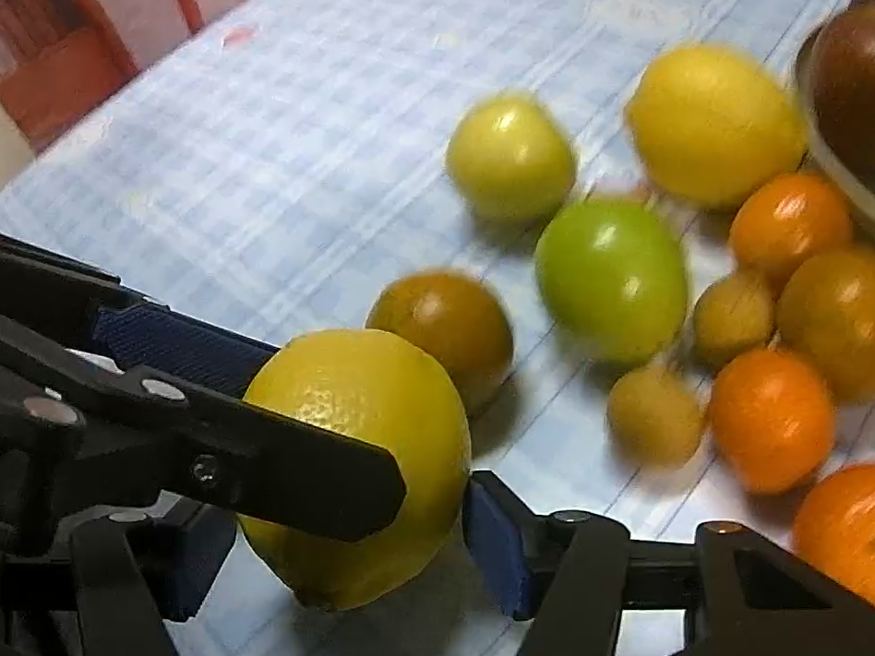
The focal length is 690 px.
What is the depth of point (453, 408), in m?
0.139
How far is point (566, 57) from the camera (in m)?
0.306
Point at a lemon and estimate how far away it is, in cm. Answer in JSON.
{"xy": [712, 125], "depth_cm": 18.9}
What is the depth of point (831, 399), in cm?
14.4
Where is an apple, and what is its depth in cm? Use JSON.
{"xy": [609, 262], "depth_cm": 17.4}
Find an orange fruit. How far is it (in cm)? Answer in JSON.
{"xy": [773, 424], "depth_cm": 14.0}
